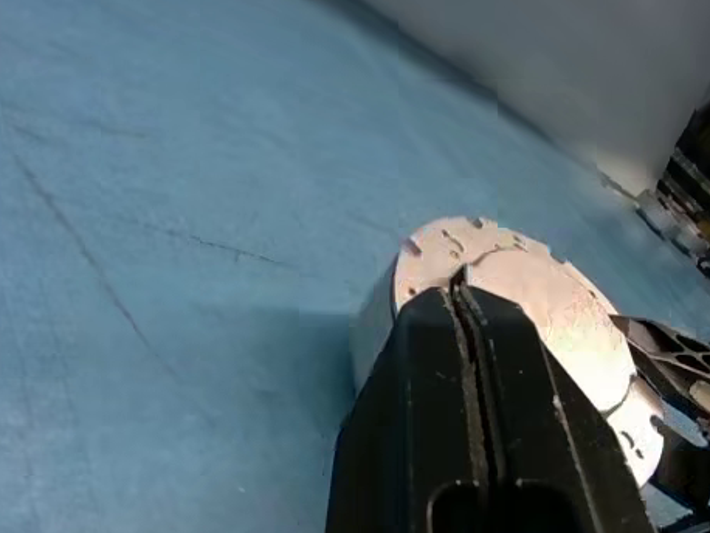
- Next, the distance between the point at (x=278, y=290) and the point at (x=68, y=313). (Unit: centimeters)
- Roughly 8 cm.
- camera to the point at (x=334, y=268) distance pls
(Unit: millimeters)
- The point at (x=334, y=268) sits about 259 mm away.
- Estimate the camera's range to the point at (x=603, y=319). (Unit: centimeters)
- 16 cm or so.
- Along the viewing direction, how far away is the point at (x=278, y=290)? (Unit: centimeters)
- Around 23 cm.
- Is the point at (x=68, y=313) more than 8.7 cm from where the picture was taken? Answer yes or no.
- yes
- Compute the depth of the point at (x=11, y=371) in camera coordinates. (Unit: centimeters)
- Around 15 cm.
